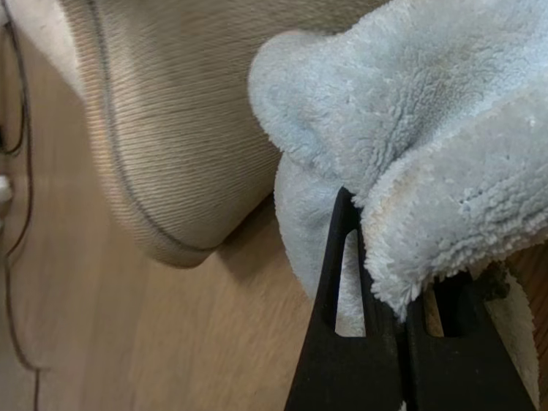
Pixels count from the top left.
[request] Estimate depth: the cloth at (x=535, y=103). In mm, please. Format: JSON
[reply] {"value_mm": 74}
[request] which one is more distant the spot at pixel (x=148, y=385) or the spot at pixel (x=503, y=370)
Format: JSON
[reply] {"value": "spot at pixel (x=148, y=385)"}
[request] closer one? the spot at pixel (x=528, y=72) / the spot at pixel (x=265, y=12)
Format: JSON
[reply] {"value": "spot at pixel (x=528, y=72)"}
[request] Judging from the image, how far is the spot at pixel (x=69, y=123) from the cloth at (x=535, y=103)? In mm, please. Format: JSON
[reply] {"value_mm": 746}
